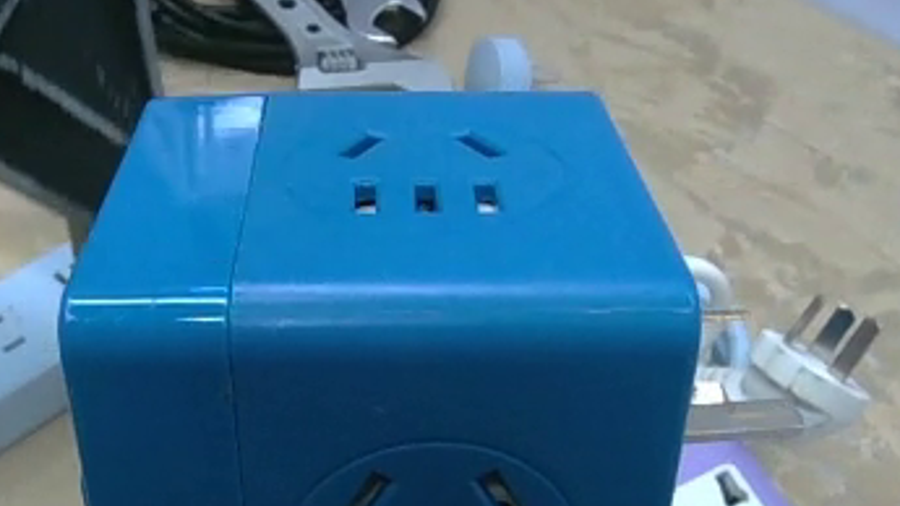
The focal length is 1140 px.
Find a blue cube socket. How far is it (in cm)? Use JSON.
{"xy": [376, 335], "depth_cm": 10.1}
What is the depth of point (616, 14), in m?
0.57
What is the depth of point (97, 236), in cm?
11.1
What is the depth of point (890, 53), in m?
0.57
